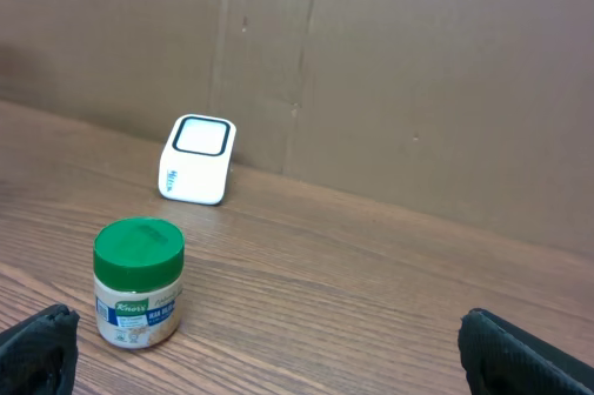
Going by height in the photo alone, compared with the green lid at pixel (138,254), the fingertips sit lower.
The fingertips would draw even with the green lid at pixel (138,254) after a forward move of 0.151 m.
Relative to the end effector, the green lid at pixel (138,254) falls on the left.
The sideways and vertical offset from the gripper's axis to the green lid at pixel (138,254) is 0.099 m left and 0.083 m down.
